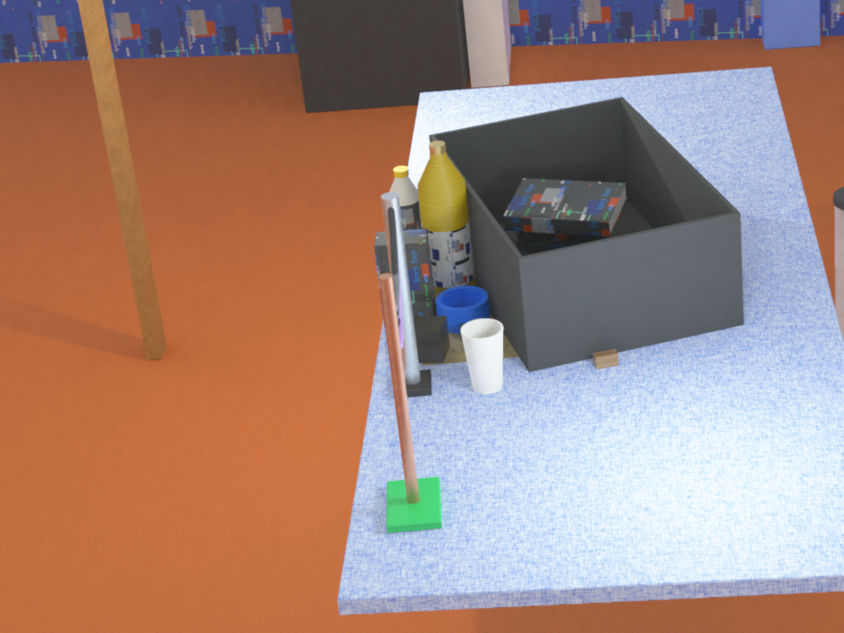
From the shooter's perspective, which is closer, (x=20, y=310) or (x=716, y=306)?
(x=716, y=306)

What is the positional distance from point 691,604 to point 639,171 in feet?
2.826

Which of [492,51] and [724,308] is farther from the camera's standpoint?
[492,51]

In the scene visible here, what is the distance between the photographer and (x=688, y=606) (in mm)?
3910

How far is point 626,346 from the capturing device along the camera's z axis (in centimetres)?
346.4

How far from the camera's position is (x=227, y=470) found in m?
4.538

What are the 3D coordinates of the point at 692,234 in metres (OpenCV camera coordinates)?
(0.465, -0.141, 3.399)

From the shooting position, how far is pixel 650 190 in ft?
12.604

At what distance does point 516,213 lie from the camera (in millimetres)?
3707

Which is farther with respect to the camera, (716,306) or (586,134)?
(586,134)

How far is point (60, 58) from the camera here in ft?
23.402

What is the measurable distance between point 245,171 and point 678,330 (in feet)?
9.242

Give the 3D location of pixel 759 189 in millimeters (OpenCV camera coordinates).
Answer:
(681, -257, 3995)

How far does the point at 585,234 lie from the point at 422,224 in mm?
305

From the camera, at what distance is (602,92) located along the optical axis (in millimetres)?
4541

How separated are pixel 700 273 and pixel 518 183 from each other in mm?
611

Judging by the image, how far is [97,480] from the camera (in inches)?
179.48
